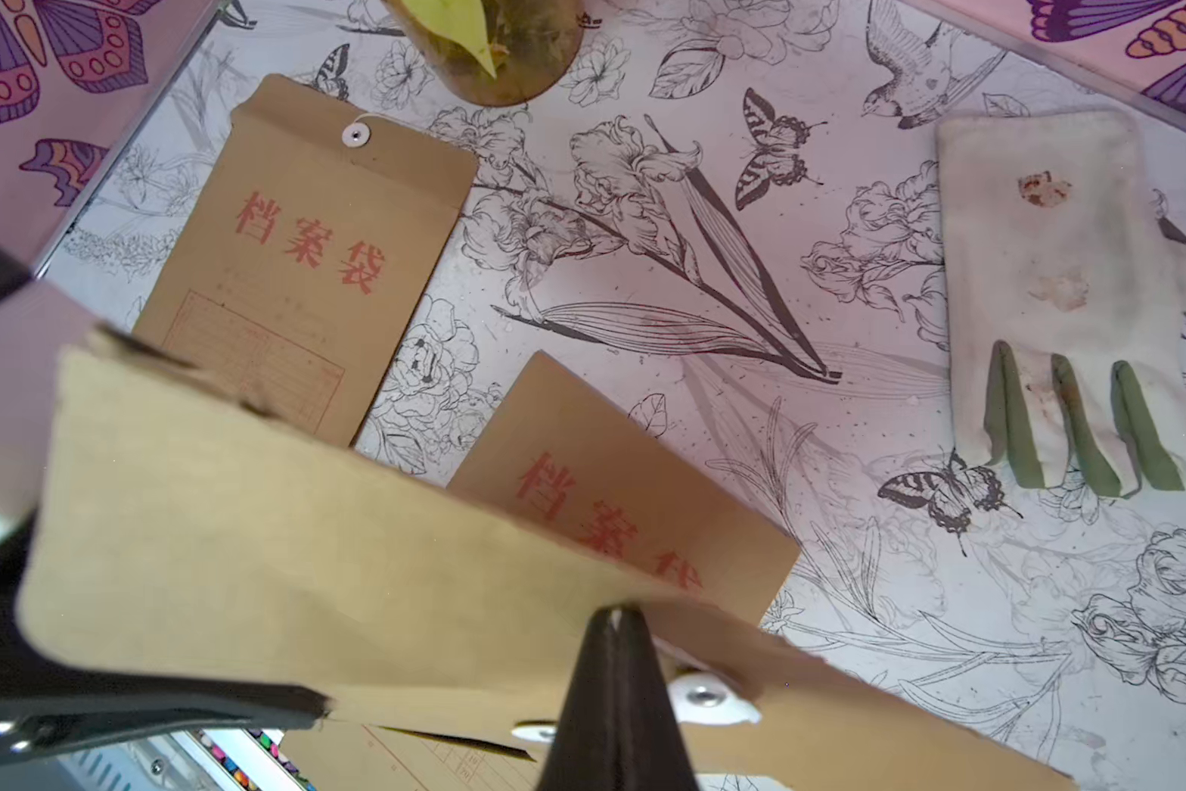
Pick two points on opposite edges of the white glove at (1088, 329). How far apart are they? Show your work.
Physical size ≈ 25.3 cm
Edges: (1078, 113), (1097, 493)
Apparent size = √((1097 - 1078)² + (493 - 113)²) = 380 px
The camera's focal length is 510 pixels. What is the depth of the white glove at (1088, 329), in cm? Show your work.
Depth = focal length · physical size / apparent size = 510 · 25.3 / 380 = 34.0 cm
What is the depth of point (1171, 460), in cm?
33.1
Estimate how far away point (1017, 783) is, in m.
0.141
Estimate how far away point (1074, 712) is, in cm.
33.0
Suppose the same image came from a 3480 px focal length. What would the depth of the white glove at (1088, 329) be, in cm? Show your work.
Depth = focal length · physical size / apparent size = 3480 · 25.3 / 380 = 231.7 cm
